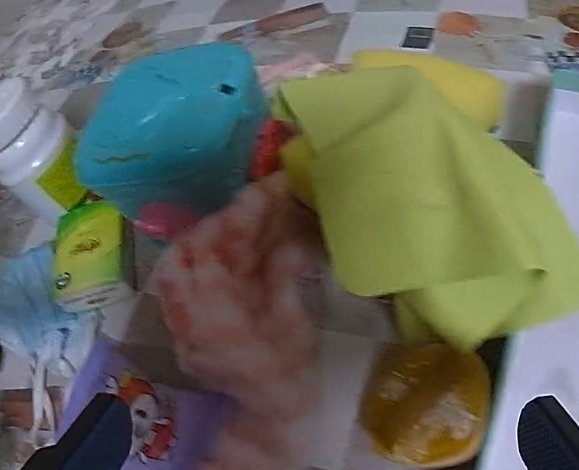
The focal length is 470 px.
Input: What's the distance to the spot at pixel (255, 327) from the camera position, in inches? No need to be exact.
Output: 7
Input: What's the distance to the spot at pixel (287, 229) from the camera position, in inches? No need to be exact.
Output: 8
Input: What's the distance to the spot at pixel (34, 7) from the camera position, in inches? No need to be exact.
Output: 25
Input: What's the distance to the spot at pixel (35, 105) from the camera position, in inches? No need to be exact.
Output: 10
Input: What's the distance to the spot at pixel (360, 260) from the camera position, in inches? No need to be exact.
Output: 6
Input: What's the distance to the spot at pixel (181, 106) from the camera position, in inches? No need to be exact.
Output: 7
